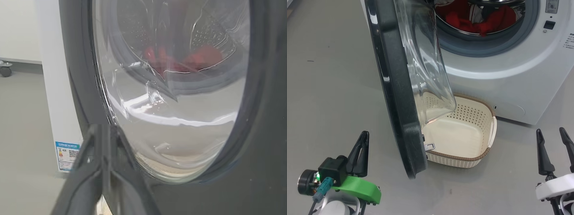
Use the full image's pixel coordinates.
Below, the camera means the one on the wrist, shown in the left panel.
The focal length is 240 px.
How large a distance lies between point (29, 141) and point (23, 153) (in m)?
0.056

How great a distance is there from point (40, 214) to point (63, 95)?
299 mm

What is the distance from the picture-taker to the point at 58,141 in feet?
1.855

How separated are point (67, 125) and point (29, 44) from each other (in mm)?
753

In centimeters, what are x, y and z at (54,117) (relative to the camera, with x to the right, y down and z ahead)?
(-20.6, 2.4, 52.8)

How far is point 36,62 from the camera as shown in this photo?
3.771 ft

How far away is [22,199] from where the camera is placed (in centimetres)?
56.5

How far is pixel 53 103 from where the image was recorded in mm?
509

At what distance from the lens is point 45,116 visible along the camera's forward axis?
0.878 m

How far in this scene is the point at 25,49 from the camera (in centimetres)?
110.0

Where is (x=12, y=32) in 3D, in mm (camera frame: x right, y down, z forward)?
(-626, -361, 1050)

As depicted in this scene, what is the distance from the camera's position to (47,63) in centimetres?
45.8

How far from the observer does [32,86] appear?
3.531 ft

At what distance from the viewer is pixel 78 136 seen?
0.550 metres

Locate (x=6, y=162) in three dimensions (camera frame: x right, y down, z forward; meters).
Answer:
(-0.414, 0.168, 0.662)
